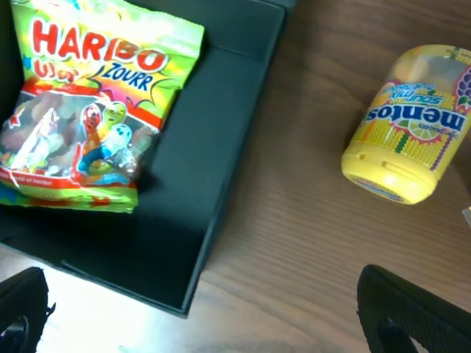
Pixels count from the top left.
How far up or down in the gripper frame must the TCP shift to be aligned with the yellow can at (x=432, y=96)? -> up 3.6 centimeters
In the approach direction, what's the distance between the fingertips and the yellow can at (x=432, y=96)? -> 11.6 centimeters
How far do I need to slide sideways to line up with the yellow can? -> right 13.7 centimeters
